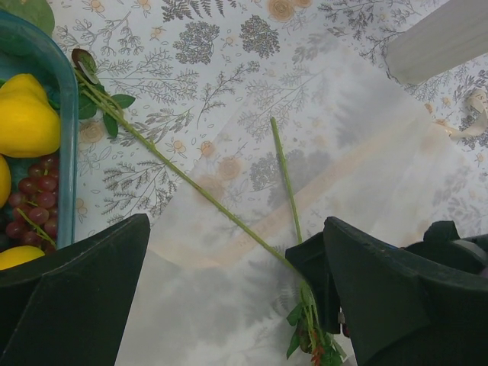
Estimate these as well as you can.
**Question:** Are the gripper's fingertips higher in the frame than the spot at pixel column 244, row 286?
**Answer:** yes

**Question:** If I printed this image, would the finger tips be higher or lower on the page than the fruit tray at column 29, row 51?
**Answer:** lower

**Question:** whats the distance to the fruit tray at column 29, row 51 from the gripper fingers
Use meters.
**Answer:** 0.295 meters

